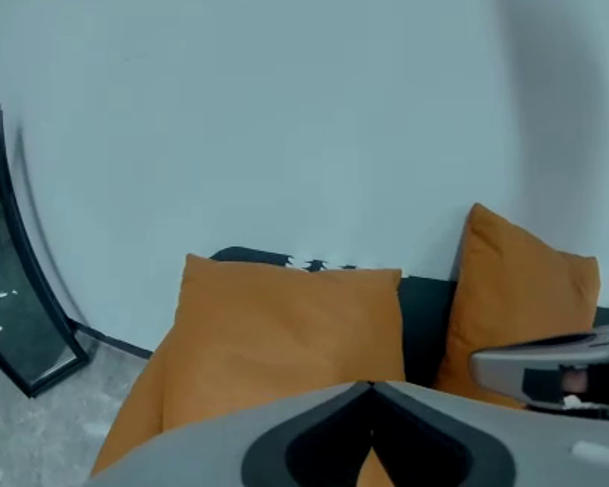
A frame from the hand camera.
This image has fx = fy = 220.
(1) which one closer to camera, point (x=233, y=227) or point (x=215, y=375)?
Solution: point (x=215, y=375)
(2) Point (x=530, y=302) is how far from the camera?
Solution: around 25.1 cm
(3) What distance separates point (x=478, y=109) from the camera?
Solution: around 28.0 cm
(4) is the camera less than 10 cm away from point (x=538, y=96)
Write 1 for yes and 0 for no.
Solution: 0
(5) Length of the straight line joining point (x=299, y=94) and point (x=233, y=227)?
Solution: around 27.5 cm
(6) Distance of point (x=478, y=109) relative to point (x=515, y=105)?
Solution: around 7.6 cm
